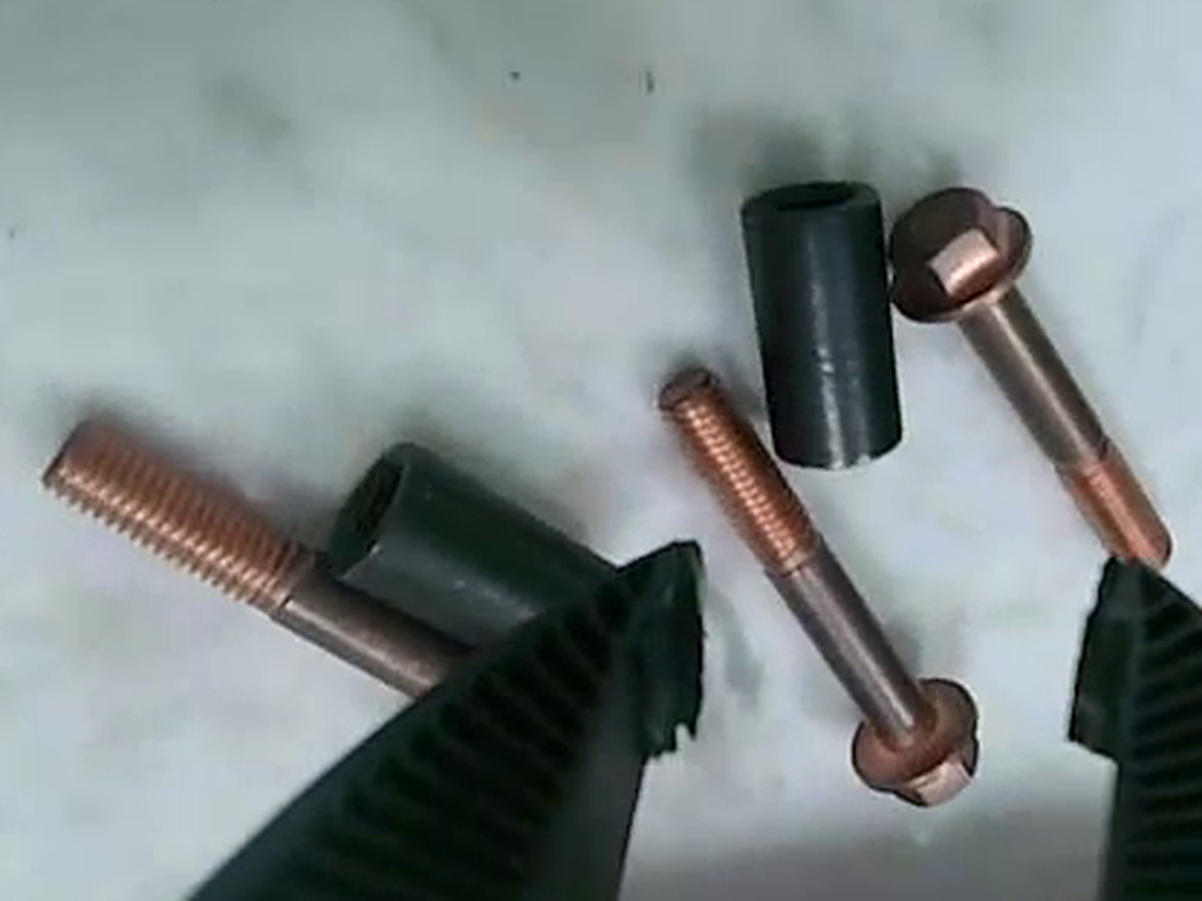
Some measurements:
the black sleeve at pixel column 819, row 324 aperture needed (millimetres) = 17
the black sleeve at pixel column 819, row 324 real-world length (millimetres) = 36
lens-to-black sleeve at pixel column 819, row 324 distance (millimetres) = 156
